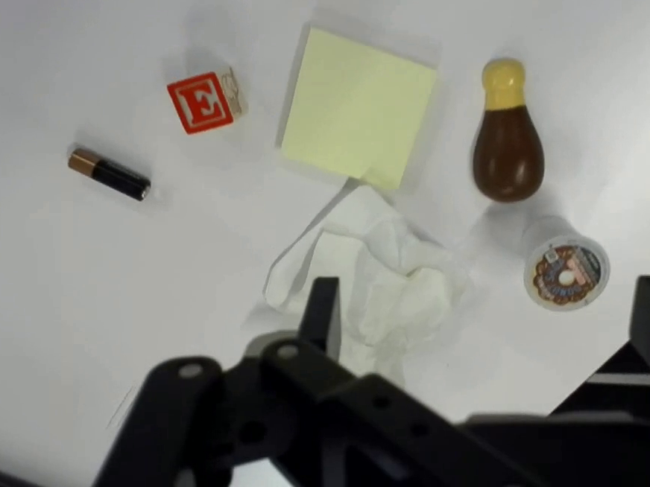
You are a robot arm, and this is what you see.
Q1. how wide is the pale yellow paper, more than 130 millimetres? (yes/no)
A1. no

Q2. How far does the pale yellow paper lie from the point of view of this shot (mm)? Number only.
A2. 324

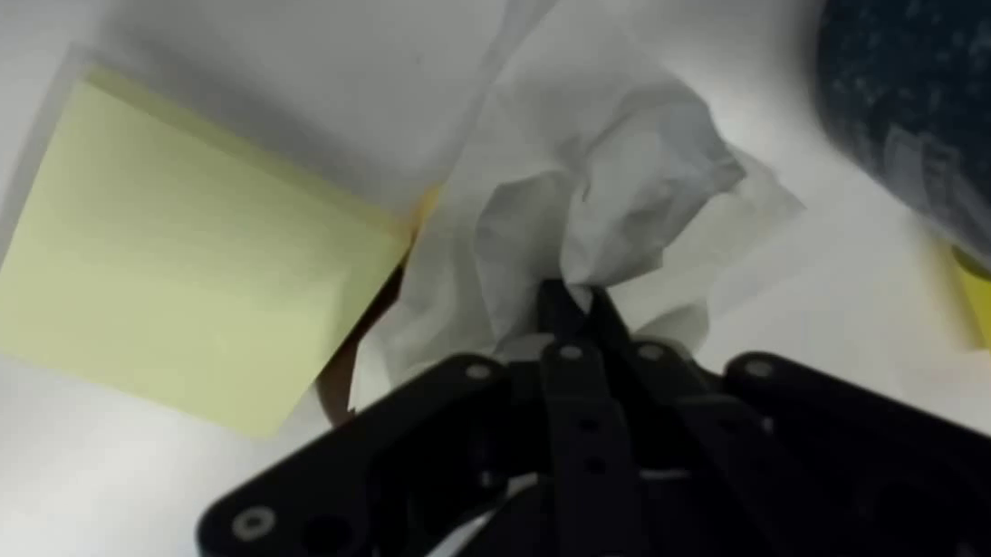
Q3. How far does the pale yellow paper lie from the point of view of this shot (mm)? Number only.
A3. 158

